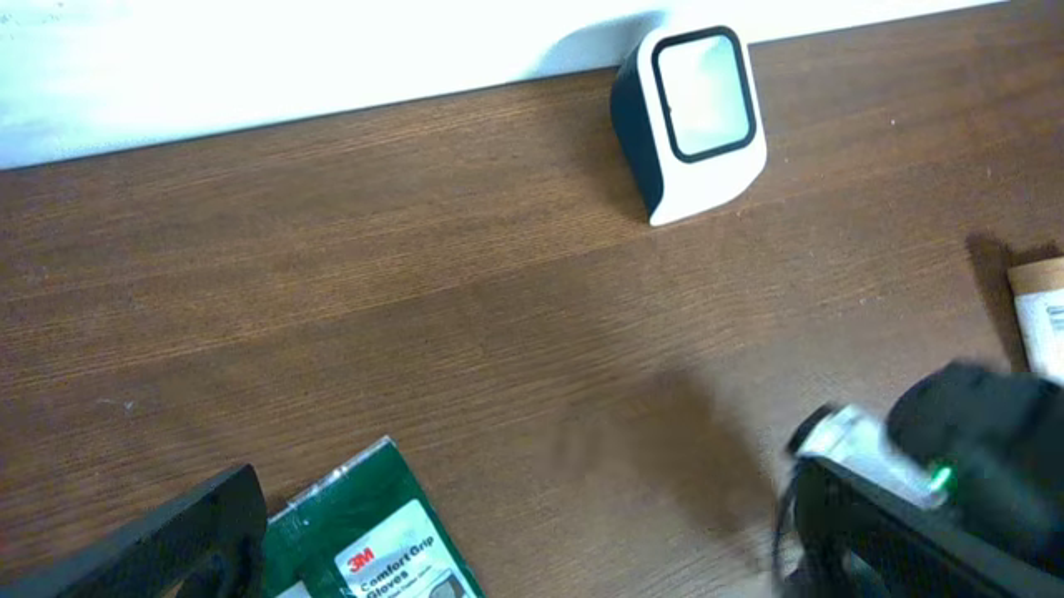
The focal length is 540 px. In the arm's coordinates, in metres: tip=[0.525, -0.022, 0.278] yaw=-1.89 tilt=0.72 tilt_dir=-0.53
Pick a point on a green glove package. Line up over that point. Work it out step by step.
Green glove package: pixel (356, 542)
Where the gripper would land: (455, 446)
Offset right in the picture ~ -0.060 m
Offset up in the picture ~ -0.059 m
Picture right, in the arm's axes = (cos(yaw), sin(yaw)) = (cos(-1.89), sin(-1.89)) = (-0.314, -0.949)
Picture up, in the arm's axes = (-sin(yaw), cos(yaw)) = (0.949, -0.314)
Move = offset right * picture right + offset up * picture up = -0.060 * (-0.314, -0.949) + (-0.059) * (0.949, -0.314) = (-0.037, 0.075) m
Target = tip + move = (0.525, -0.022) + (-0.037, 0.075) = (0.488, 0.053) m
Distance to move = sqrt((-0.037)**2 + 0.075**2) = 0.084 m
Lined up to begin with (within 0.02 m)? 0.084 >= 0.02, so no
